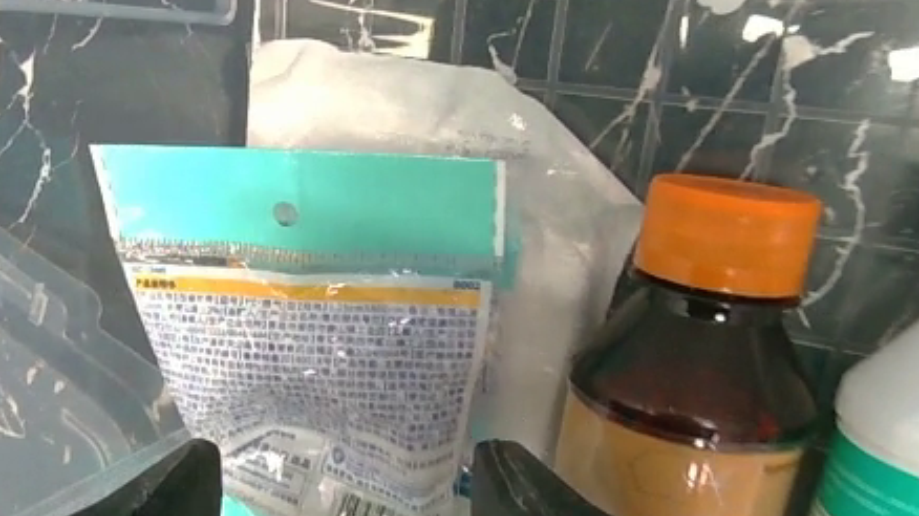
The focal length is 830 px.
Query: If a scanner read the photo column by column starting from the right, which would it reach first: the brown bottle at (689, 418) or the packet at (315, 286)?
Result: the brown bottle
Query: If the aim is to nudge the packet at (315, 286) so it ends up further from the brown bottle at (689, 418), should the gripper contact the packet at (315, 286) on its left or right side from the camera's perspective?
Result: right
Query: Once the picture is rotated 180 degrees, which would have the smaller top-origin y pixel value, the packet at (315, 286) or the brown bottle at (689, 418)?
Result: the brown bottle
